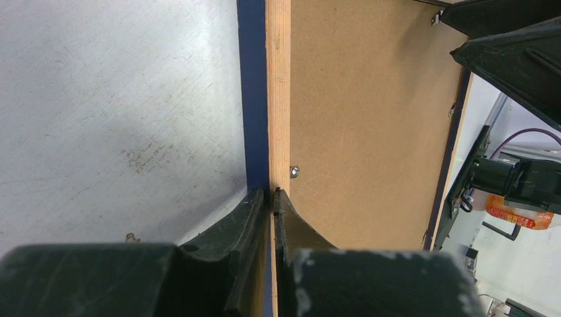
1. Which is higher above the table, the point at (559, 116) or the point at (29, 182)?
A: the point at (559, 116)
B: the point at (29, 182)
A
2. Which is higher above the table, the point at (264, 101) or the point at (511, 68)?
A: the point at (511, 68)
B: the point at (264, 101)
A
